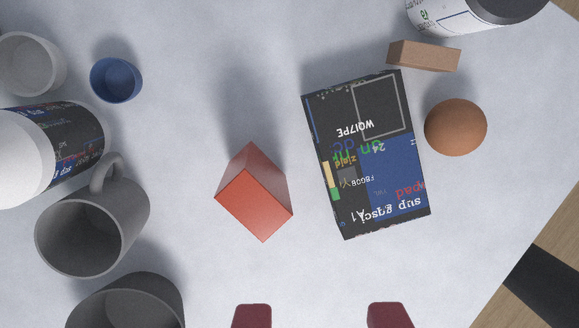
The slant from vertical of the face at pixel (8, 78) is 6 deg.
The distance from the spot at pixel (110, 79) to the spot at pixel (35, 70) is 6.8 centimeters.
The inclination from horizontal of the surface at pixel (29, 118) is 90 deg.
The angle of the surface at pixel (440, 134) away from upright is 38 deg.
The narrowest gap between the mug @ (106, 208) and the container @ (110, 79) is 4.4 centimeters.
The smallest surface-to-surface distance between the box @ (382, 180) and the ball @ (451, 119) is 1.7 centimeters.
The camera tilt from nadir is 14 deg.
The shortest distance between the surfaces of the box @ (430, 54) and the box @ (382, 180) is 0.6 centimeters.
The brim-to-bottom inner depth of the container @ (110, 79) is 2.5 centimeters.
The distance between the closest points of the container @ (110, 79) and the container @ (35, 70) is 2.9 centimeters.
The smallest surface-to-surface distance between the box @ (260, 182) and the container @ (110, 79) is 10.8 centimeters.
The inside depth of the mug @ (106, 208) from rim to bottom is 7.7 centimeters.
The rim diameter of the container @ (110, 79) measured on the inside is 3.9 centimeters.
